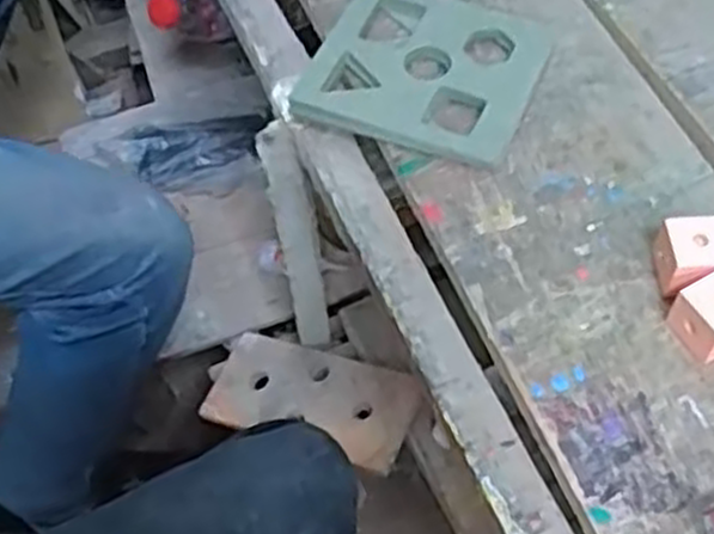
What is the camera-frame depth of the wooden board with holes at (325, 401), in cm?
81.2
